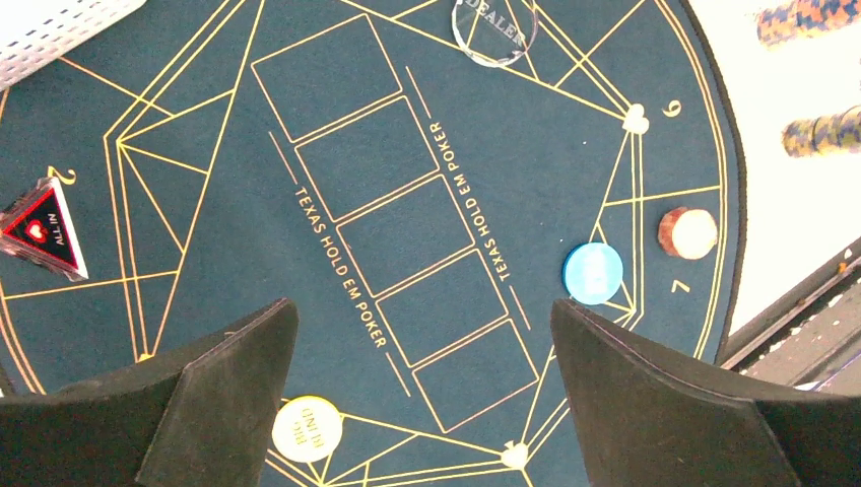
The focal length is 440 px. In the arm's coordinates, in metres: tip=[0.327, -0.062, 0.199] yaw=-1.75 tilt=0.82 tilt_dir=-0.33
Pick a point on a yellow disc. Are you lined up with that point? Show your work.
Yellow disc: at (309, 423)
Where the gripper would land if lowered straight down: (389, 258)
Gap right in the image ≈ -0.061 m
Gap up in the image ≈ -0.124 m
Image right, in the arm's axes = (cos(yaw), sin(yaw)) = (cos(-1.75), sin(-1.75)) = (-0.178, -0.984)
Image up, in the arm's axes = (-sin(yaw), cos(yaw)) = (0.984, -0.178)
Move = gap right · image right + gap up · image up = -0.061 · (-0.178, -0.984) + (-0.124) · (0.984, -0.178) = (-0.111, 0.082) m
New position = tip + move = (0.327, -0.062) + (-0.111, 0.082) = (0.216, 0.020) m
Length of the move = √((-0.111)² + 0.082²) = 0.138 m
Lined up (within 0.02 m)? 0.138 ≥ 0.02, so no
